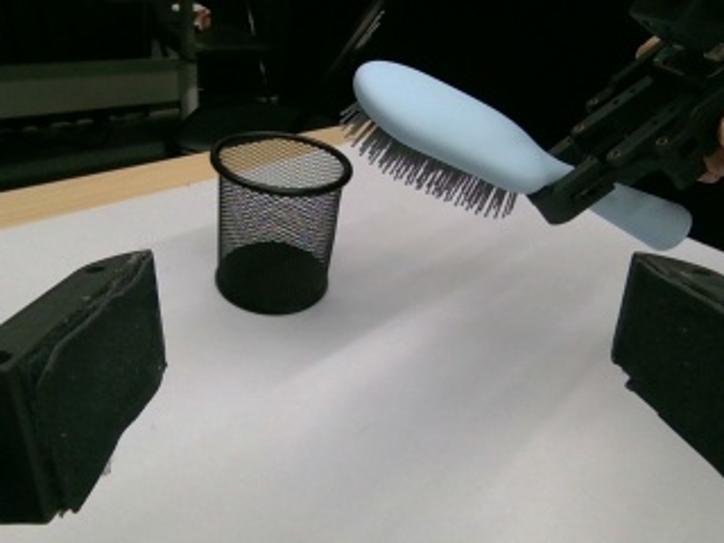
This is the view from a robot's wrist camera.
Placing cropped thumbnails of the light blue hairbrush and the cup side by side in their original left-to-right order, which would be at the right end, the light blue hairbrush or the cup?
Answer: the light blue hairbrush
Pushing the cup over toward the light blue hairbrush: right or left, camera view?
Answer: right
